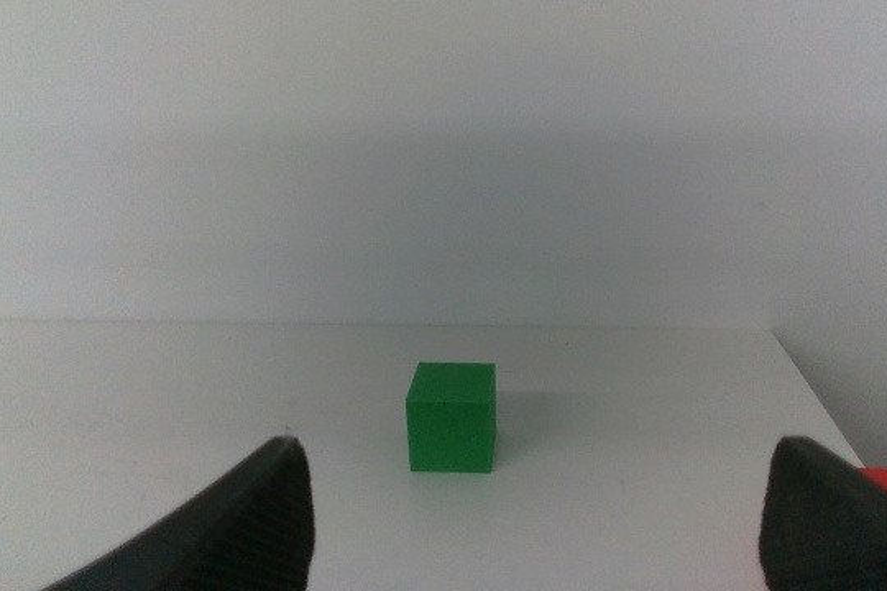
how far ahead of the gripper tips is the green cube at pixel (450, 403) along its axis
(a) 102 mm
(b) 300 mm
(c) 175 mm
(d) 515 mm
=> b
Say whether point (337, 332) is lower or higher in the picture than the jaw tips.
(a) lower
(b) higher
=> b
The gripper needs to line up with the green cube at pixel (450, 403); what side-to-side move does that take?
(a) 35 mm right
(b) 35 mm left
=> b
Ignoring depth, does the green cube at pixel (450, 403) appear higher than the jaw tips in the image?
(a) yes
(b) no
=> a
